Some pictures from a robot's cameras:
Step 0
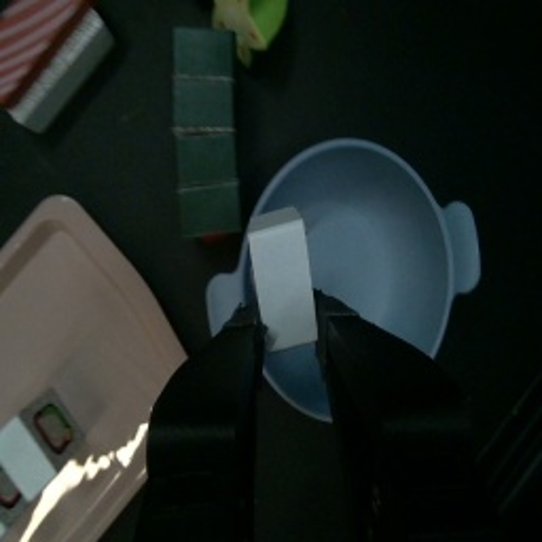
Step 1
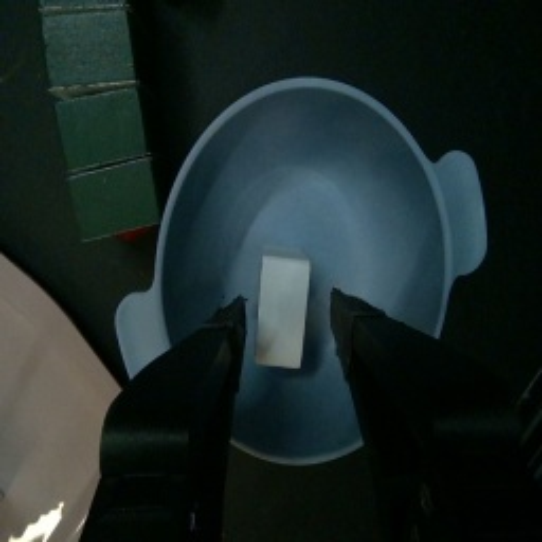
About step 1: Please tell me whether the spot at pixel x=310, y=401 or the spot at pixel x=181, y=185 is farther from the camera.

the spot at pixel x=310, y=401

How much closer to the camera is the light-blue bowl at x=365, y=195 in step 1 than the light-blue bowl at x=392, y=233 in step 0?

5.4 cm

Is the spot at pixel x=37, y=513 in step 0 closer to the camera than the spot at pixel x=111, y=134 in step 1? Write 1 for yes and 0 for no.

0

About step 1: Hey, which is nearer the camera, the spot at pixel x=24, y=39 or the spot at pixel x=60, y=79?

the spot at pixel x=60, y=79

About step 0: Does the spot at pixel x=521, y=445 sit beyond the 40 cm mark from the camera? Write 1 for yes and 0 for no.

0

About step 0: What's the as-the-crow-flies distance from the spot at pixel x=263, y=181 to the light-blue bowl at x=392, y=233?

9.1 cm

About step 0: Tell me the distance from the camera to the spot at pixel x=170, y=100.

22.7 cm

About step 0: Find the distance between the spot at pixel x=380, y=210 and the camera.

22.1 cm

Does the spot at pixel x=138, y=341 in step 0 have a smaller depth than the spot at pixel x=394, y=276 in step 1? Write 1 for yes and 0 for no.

0

